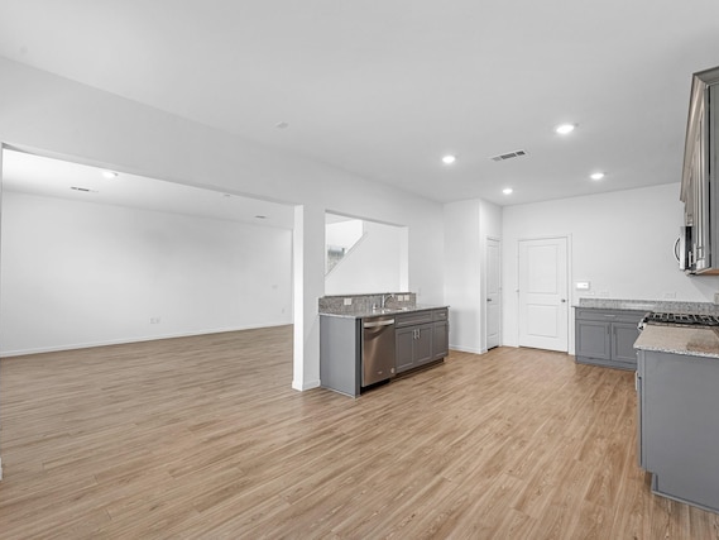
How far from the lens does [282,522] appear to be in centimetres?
201

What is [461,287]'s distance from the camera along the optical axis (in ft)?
21.7

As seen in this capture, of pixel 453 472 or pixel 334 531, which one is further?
pixel 453 472

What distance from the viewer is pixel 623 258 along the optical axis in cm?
581

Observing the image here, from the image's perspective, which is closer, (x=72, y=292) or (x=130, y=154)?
(x=130, y=154)

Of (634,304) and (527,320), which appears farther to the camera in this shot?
(527,320)

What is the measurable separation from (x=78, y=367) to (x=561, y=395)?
22.2ft

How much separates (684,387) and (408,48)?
274 centimetres

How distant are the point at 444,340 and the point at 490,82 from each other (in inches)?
153

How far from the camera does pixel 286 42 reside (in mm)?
2245

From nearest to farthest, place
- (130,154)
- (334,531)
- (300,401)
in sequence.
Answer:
1. (334,531)
2. (130,154)
3. (300,401)

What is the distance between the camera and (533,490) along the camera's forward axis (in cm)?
232

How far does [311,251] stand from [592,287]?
4895 mm

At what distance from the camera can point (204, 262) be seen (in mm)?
8747

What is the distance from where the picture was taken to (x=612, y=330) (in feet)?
17.6

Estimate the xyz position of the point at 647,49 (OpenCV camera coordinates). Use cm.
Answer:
(183, -140, 226)

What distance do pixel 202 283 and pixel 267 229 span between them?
2370 millimetres

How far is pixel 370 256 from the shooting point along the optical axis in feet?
23.2

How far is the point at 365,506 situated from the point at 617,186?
5.97 m

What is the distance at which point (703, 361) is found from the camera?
214 centimetres

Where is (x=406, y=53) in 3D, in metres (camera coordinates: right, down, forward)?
(0.31, -1.42, 2.35)

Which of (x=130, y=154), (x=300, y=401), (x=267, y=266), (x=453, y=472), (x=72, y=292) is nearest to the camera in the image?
(x=453, y=472)

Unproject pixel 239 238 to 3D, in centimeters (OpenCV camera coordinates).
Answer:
(-317, -83, 945)
